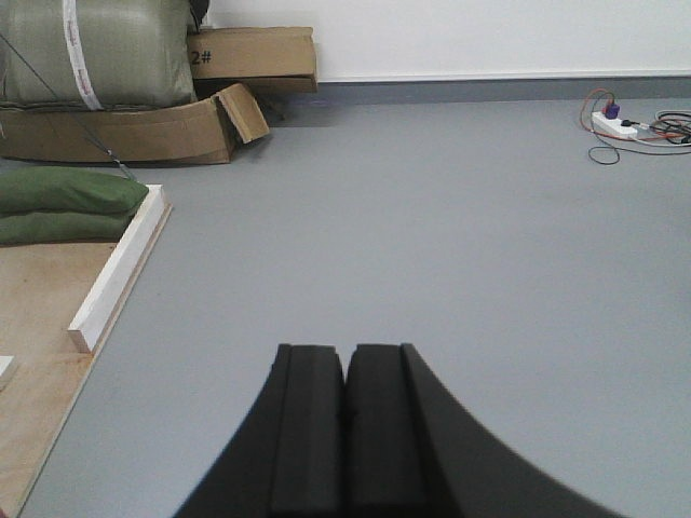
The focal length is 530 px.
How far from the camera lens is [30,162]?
216.1 cm

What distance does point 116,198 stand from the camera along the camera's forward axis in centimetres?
160.0

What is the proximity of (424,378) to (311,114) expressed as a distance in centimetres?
244.3

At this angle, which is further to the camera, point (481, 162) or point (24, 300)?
point (481, 162)

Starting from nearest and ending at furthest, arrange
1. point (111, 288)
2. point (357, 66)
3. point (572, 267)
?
point (111, 288), point (572, 267), point (357, 66)

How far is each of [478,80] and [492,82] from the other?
67 mm

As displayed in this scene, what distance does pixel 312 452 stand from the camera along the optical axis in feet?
0.31

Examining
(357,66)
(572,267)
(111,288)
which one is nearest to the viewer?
(111,288)

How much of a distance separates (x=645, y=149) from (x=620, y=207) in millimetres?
500

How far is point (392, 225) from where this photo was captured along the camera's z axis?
1.74 m

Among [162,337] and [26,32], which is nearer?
[162,337]

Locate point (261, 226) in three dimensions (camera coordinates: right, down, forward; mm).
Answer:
(-276, -48, 1753)

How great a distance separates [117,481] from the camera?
1.06 metres

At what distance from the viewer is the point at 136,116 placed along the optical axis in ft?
6.32

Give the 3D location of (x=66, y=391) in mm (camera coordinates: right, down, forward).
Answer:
(-637, 344, 1224)

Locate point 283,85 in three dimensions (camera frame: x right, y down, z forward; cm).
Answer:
(-25.7, -63.9, 220.3)

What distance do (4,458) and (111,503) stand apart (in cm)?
26.3

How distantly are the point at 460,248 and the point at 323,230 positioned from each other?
0.44m

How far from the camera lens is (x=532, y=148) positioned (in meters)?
2.15

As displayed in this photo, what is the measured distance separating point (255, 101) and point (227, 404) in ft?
4.61

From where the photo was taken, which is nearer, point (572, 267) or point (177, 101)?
point (572, 267)

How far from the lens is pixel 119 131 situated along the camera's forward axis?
1.98 m

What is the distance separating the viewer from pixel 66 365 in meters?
1.28
